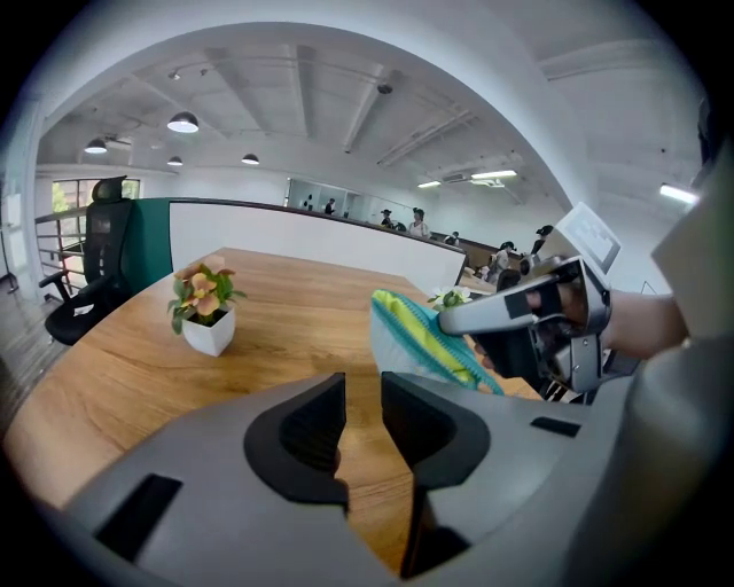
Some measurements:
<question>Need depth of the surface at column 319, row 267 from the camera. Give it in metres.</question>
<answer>0.772 meters.</answer>
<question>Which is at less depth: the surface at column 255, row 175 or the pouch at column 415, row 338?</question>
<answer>The pouch at column 415, row 338.</answer>
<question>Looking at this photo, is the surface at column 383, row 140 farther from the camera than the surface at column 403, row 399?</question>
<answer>Yes.</answer>
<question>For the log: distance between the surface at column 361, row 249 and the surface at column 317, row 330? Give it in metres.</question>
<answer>0.614 meters.</answer>
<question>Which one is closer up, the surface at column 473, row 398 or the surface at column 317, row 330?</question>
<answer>The surface at column 473, row 398.</answer>
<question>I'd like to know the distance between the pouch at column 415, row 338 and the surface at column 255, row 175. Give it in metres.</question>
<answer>6.508 meters.</answer>
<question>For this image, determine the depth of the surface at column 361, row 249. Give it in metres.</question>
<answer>0.892 meters.</answer>
